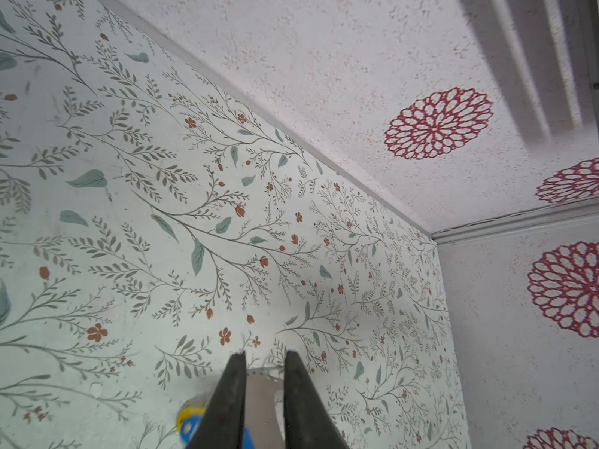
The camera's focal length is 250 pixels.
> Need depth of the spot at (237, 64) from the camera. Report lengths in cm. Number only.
39.0
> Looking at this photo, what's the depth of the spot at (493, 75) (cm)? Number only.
42.7
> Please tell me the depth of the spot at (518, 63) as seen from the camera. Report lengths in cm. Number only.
41.1
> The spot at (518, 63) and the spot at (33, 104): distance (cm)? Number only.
60.8
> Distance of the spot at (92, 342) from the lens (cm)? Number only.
19.6
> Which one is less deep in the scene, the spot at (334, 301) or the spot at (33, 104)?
spot at (33, 104)
